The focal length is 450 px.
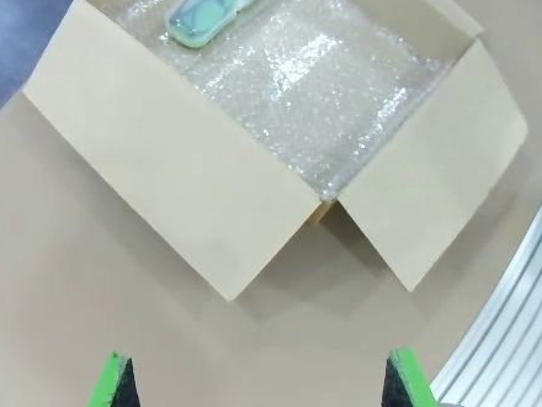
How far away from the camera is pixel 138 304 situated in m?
0.439

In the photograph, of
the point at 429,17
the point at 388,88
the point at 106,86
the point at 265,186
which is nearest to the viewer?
the point at 265,186

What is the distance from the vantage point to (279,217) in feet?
1.234

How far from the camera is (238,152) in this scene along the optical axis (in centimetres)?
38.0

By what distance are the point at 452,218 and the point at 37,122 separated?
1.565 feet

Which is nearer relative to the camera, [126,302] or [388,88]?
[126,302]

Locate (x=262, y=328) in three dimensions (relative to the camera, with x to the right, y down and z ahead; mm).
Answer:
(-7, 126, 439)

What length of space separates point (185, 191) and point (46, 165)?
20.0cm

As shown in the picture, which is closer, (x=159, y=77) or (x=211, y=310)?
(x=159, y=77)

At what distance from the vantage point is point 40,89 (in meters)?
0.441

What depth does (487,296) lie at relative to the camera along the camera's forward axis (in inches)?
17.94

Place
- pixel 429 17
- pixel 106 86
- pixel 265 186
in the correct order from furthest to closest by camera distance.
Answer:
pixel 429 17 → pixel 106 86 → pixel 265 186

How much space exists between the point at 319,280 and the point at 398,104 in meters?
0.221

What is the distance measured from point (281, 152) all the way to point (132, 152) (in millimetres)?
158

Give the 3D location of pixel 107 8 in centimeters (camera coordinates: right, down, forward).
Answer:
(-19.4, -24.2, 48.6)

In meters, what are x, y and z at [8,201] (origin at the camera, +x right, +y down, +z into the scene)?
(-0.307, -0.007, 0.461)

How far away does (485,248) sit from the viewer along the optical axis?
0.469 m

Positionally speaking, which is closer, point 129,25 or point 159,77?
point 159,77

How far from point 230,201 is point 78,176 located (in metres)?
0.202

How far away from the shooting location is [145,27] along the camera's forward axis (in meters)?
0.511

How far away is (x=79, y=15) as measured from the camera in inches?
16.38

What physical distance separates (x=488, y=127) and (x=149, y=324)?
0.403 metres

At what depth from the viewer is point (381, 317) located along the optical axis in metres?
0.447
